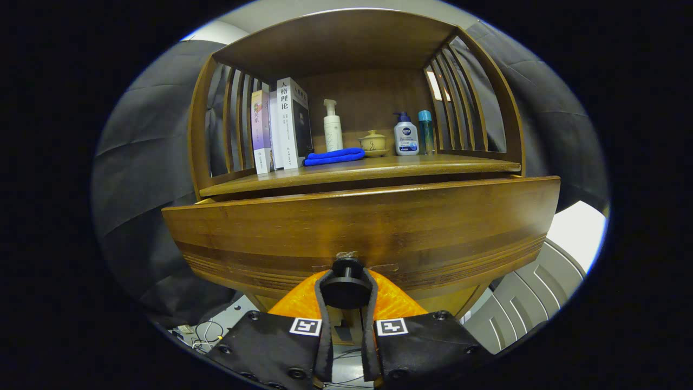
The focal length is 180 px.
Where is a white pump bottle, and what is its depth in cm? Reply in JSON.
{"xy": [333, 125], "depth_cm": 41.1}
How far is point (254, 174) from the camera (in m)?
0.403
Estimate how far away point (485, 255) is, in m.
0.139
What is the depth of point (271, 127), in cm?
35.2
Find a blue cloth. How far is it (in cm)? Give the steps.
Location: (347, 155)
Edge pixels: (304, 160), (364, 152)
Size in the image = √((364 − 304)² + (160 − 152)²) = 61 px
Actual size ≈ 13.5 cm
Depth = focal length × actual size ÷ size in the image = 180 × 13.5 ÷ 61 = 39.8 cm
